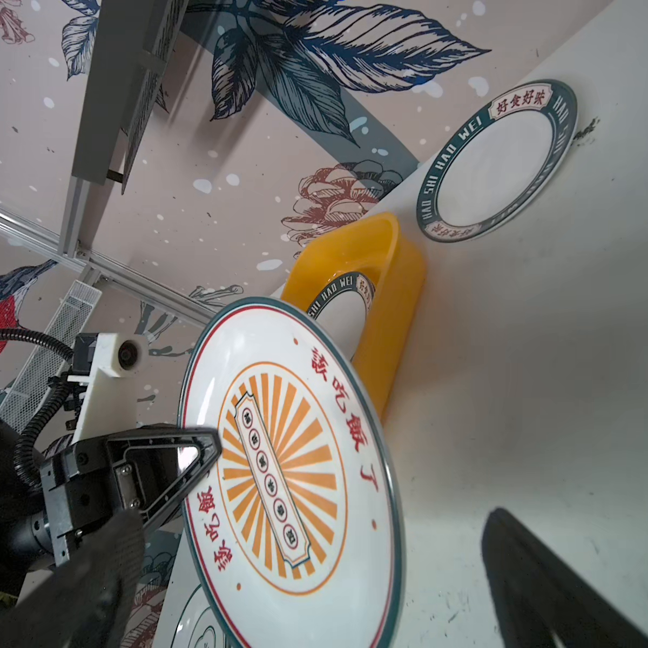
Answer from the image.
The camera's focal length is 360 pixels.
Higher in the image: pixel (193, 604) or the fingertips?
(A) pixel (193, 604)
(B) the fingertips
B
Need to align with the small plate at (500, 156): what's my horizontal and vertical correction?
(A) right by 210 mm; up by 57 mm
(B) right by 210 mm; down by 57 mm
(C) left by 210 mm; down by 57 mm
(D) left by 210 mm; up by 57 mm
A
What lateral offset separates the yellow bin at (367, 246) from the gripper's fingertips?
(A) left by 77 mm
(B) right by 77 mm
B
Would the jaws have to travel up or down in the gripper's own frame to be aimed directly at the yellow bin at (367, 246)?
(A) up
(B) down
B
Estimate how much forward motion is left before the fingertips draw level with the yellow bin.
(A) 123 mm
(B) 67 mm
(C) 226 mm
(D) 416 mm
D
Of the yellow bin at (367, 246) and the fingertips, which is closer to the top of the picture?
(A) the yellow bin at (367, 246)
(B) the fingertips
A
